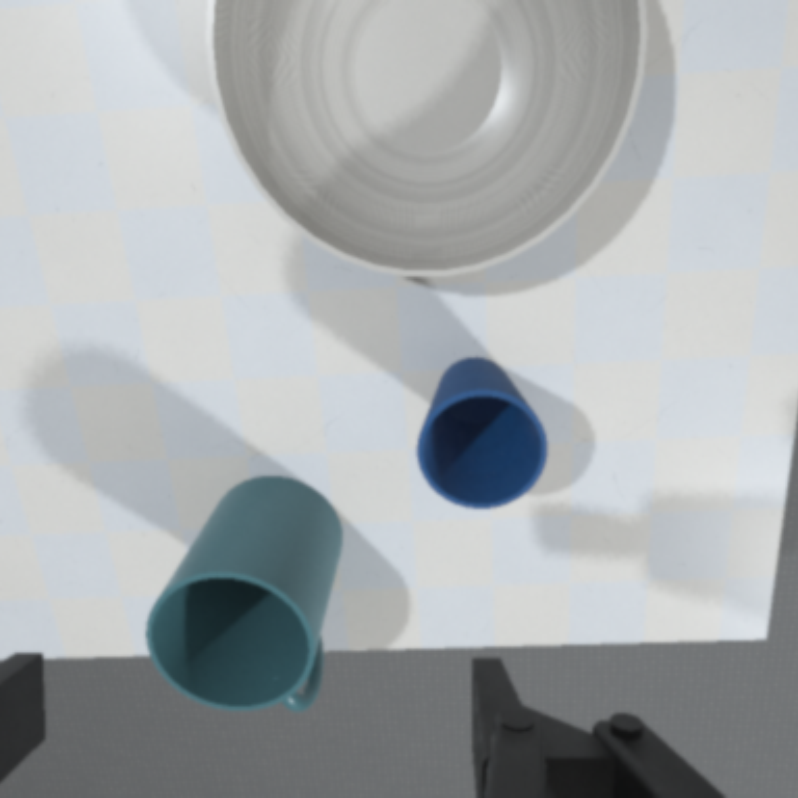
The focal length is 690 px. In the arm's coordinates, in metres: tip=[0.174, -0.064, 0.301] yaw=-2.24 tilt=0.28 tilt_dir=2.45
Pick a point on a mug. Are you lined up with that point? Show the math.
Mug: at (242, 620)
Spot straight below the gripper: (387, 313)
Offset right in the picture ~ -0.096 m
Offset up in the picture ~ -0.192 m
Picture right, in the arm's axes = (cos(yaw), sin(yaw)) = (cos(-2.24), sin(-2.24)) = (-0.620, -0.784)
Picture up, in the arm's axes = (-sin(yaw), cos(yaw)) = (0.784, -0.620)
Move = offset right * picture right + offset up * picture up = -0.096 * (-0.620, -0.784) + (-0.192) * (0.784, -0.620) = (-0.091, 0.194) m
New position = tip + move = (0.174, -0.064) + (-0.091, 0.194) = (0.083, 0.130) m
Length of the move = sqrt((-0.091)**2 + 0.194**2) = 0.214 m
Lined up (within 0.02 m)? 0.214 >= 0.02, so no
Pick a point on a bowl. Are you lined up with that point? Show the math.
Bowl: at (427, 119)
Spot straight below the gripper: (387, 313)
Offset right in the picture ~ 0.025 m
Offset up in the picture ~ 0.107 m
Picture right, in the arm's axes = (cos(yaw), sin(yaw)) = (cos(-2.24), sin(-2.24)) = (-0.620, -0.784)
Picture up, in the arm's axes = (-sin(yaw), cos(yaw)) = (0.784, -0.620)
Move = offset right * picture right + offset up * picture up = 0.025 * (-0.620, -0.784) + 0.107 * (0.784, -0.620) = (0.068, -0.086) m
New position = tip + move = (0.174, -0.064) + (0.068, -0.086) = (0.242, -0.150) m
Length of the move = sqrt(0.068**2 + (-0.086)**2) = 0.110 m
Lined up (within 0.02 m)? 0.110 >= 0.02, so no
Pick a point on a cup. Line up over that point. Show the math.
Cup: at (481, 437)
Spot straight below the gripper: (387, 313)
Offset right in the picture ~ 0.057 m
Offset up in the picture ~ -0.072 m
Picture right, in the arm's axes = (cos(yaw), sin(yaw)) = (cos(-2.24), sin(-2.24)) = (-0.620, -0.784)
Picture up, in the arm's axes = (-sin(yaw), cos(yaw)) = (0.784, -0.620)
Move = offset right * picture right + offset up * picture up = 0.057 * (-0.620, -0.784) + (-0.072) * (0.784, -0.620) = (-0.092, 0.000) m
New position = tip + move = (0.174, -0.064) + (-0.092, 0.000) = (0.082, -0.064) m
Length of the move = sqrt((-0.092)**2 + 0.000**2) = 0.092 m
Already lined up (within 0.02 m)? 0.092 >= 0.02, so no
